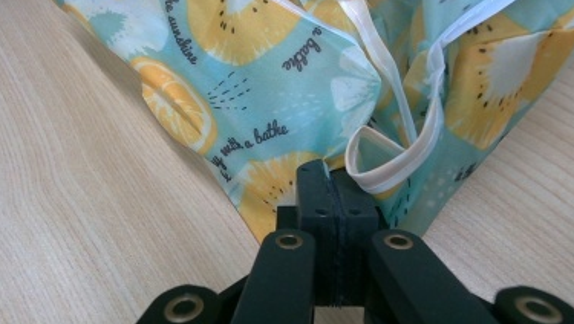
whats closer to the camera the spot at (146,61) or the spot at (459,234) spot at (459,234)
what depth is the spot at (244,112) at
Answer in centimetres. 12.8
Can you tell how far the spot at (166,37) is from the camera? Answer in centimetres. 14.1
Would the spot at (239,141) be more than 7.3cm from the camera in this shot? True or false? true
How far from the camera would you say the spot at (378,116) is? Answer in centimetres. 9.6
